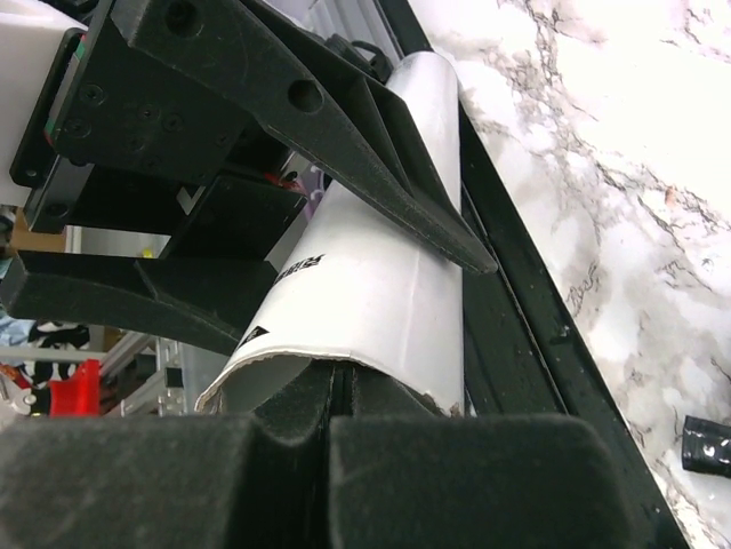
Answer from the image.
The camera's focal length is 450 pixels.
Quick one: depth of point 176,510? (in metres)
0.030 meters
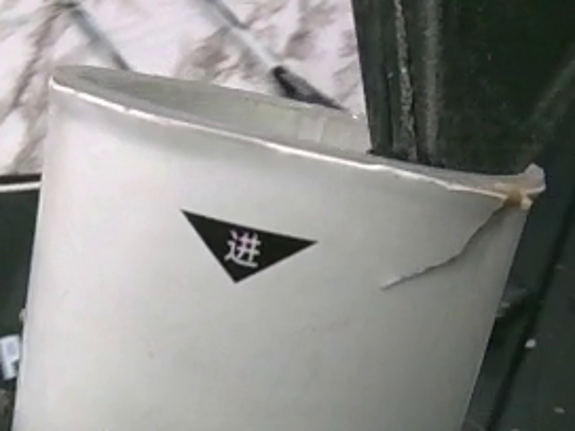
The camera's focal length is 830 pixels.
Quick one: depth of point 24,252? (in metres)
0.390 meters
